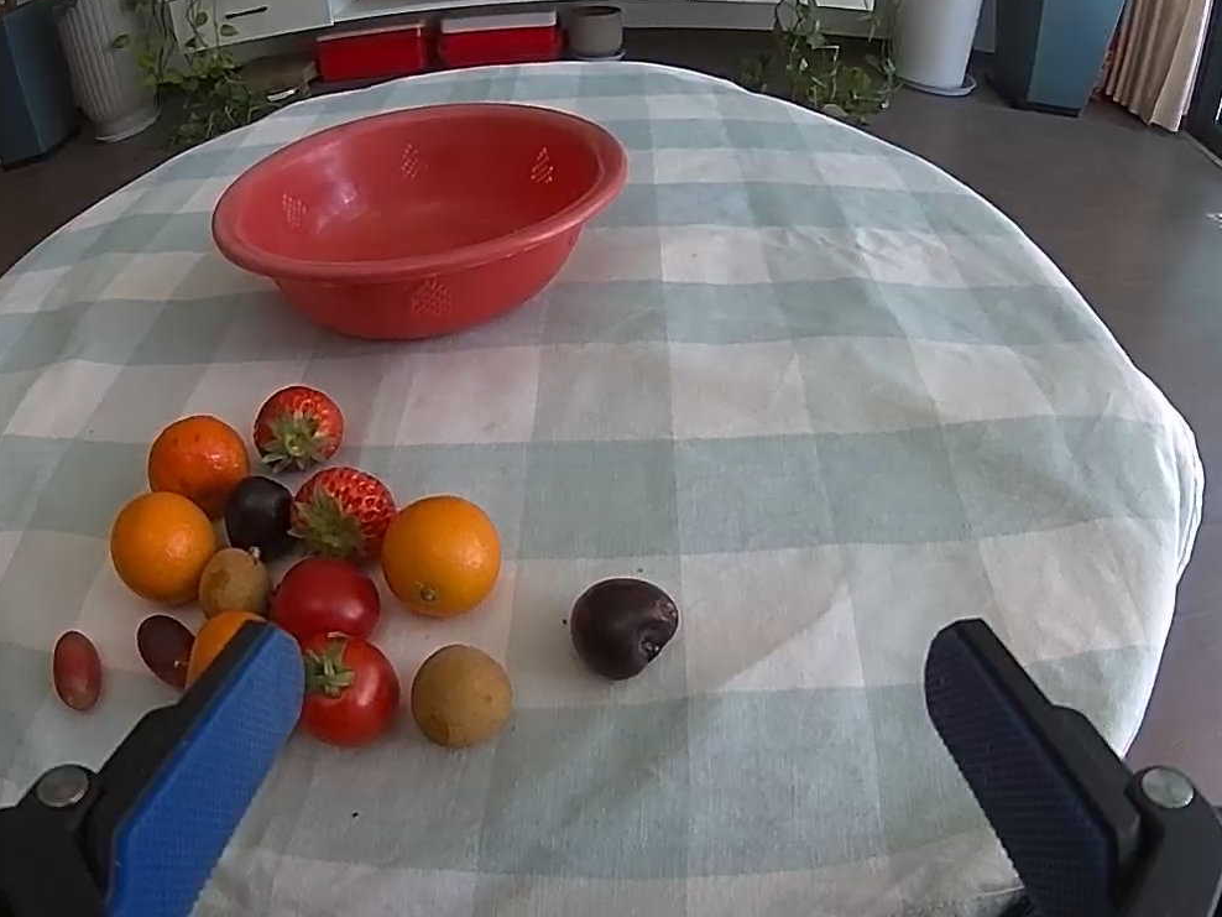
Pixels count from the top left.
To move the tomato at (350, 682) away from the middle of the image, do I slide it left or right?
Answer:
left
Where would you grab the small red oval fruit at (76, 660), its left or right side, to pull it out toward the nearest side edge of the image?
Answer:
left
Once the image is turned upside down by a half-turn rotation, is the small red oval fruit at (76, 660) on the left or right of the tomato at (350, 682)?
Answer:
right
